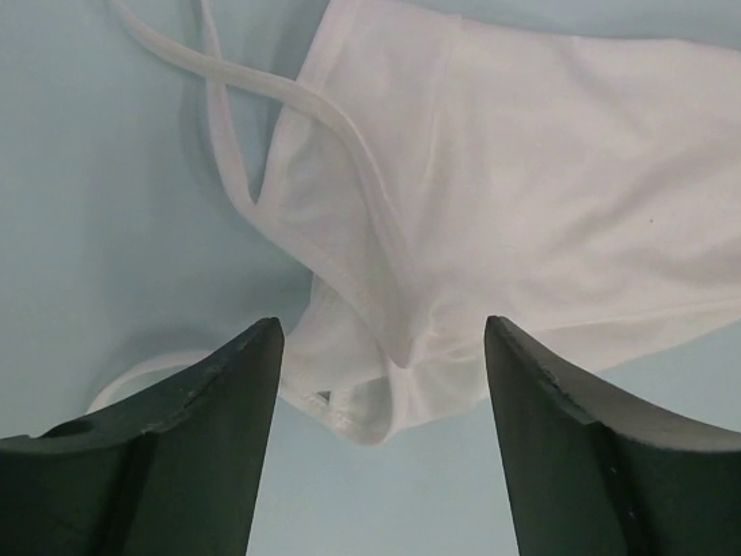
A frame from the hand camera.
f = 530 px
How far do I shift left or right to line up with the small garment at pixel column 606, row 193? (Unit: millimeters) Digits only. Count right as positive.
90

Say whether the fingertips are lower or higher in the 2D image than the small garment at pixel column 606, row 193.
lower

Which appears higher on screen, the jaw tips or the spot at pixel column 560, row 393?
the jaw tips

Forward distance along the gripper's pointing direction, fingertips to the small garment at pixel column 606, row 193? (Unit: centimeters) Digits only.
7.6

